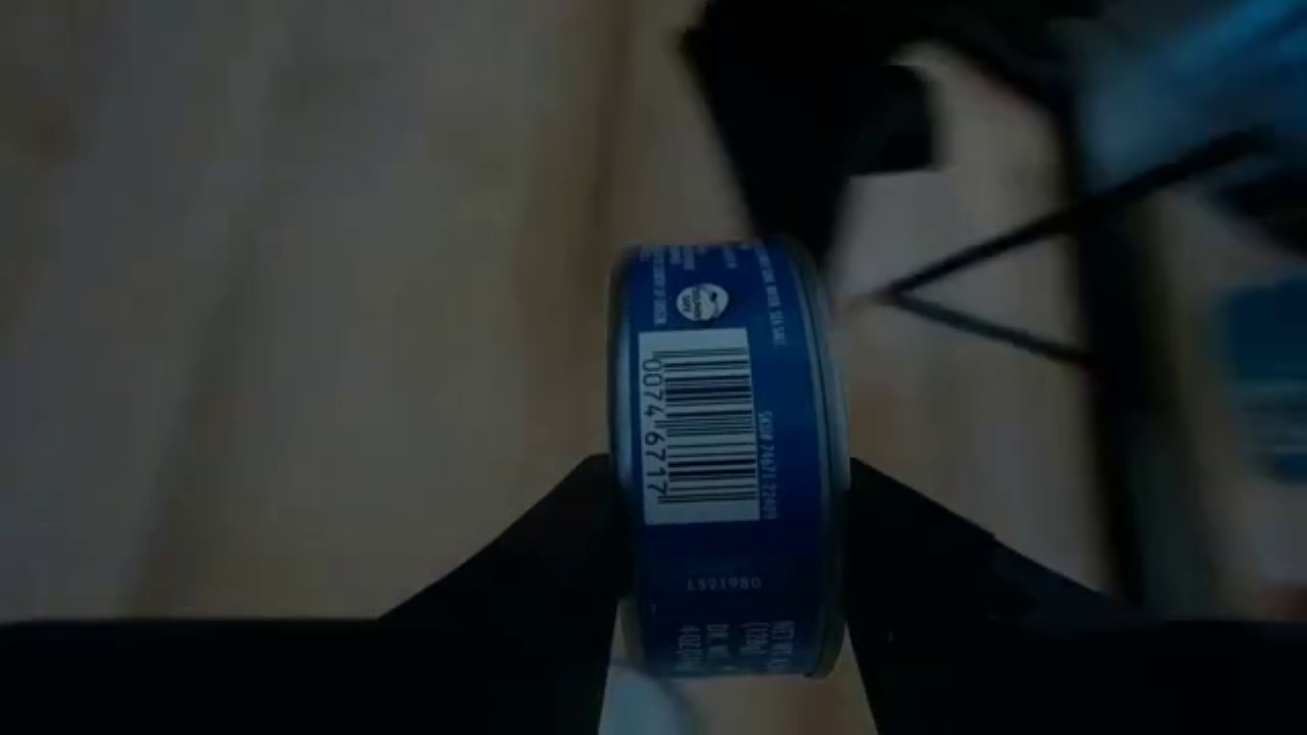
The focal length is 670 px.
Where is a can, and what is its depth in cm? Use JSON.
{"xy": [728, 427], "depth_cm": 8.8}
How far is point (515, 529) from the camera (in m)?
0.076
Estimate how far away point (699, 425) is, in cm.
8.8
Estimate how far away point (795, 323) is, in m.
0.094
